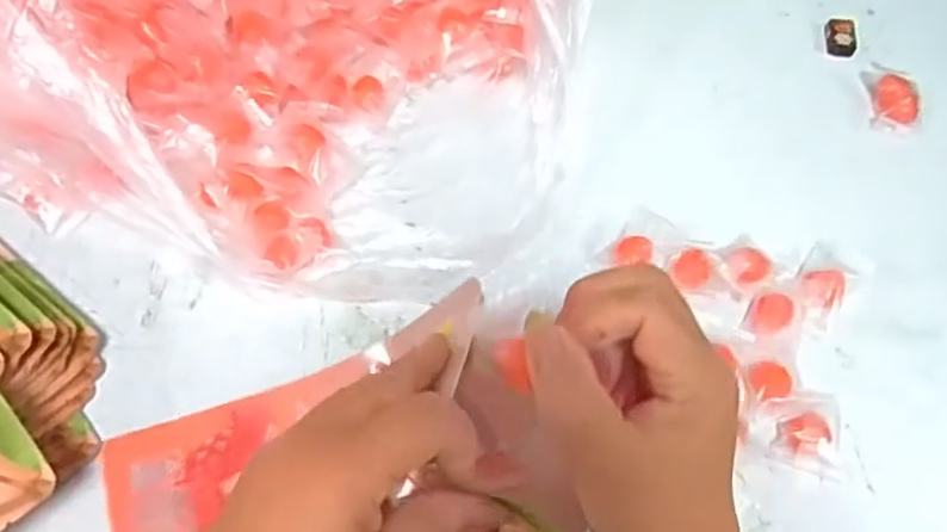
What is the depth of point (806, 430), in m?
0.35
